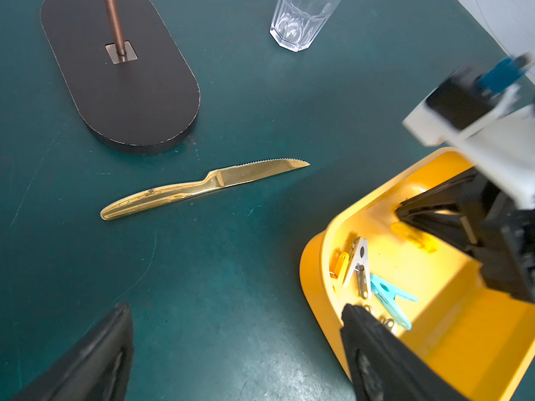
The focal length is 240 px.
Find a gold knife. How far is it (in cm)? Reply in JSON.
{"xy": [233, 175], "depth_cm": 25.0}
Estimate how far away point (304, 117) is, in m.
0.303
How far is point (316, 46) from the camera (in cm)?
35.9
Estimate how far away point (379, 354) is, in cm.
7.5
